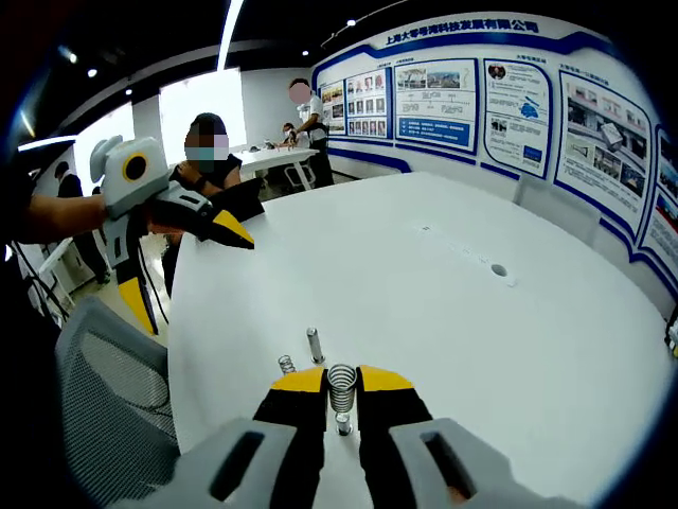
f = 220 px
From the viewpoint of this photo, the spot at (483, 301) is 31.8 cm away.
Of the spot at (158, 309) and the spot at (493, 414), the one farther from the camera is the spot at (158, 309).
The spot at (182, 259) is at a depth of 47.5 cm.
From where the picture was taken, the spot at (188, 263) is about 45.5 cm away.
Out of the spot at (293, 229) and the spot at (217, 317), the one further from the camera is the spot at (293, 229).
